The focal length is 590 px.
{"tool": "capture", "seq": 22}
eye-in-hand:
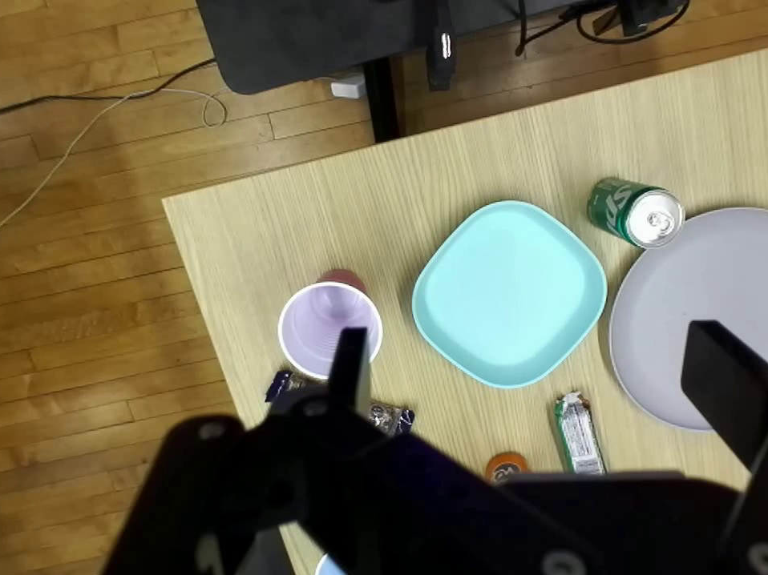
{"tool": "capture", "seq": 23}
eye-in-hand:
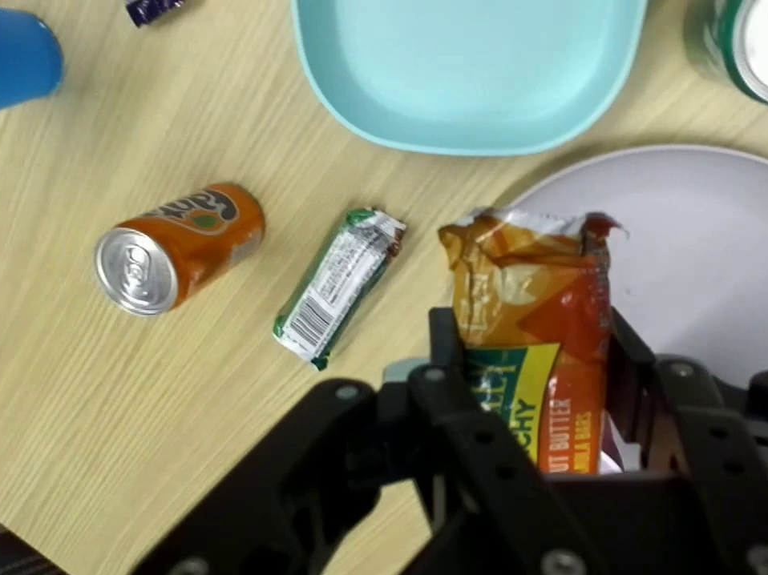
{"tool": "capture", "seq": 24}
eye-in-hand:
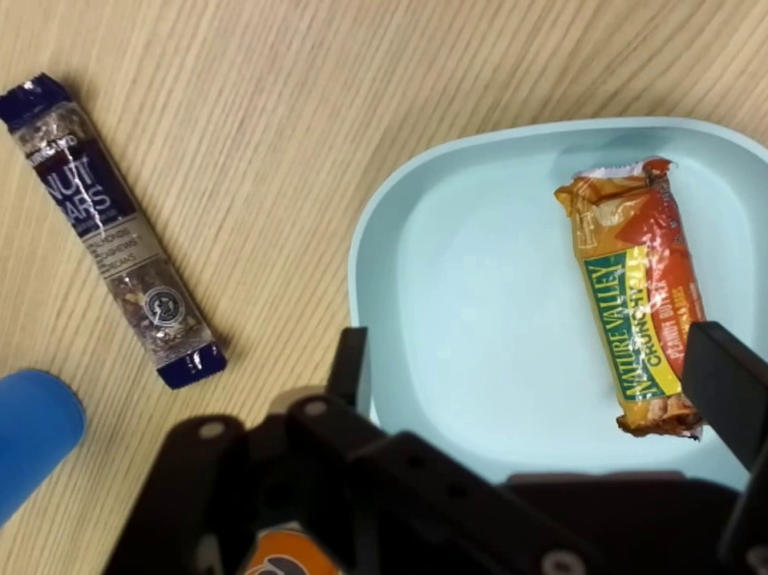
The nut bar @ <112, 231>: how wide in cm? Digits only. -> 3.2
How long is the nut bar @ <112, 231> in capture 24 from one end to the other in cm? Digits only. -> 16.8
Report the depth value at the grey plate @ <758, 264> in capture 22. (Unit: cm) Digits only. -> 65.1
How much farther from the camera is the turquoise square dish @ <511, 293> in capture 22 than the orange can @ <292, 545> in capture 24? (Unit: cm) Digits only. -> 30.9
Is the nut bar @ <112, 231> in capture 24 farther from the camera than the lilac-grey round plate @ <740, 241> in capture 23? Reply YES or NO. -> NO.
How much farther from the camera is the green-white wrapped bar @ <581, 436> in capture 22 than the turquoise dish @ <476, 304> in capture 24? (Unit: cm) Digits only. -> 39.1
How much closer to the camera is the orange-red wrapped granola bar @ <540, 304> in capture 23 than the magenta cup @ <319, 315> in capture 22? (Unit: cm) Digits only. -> 49.6
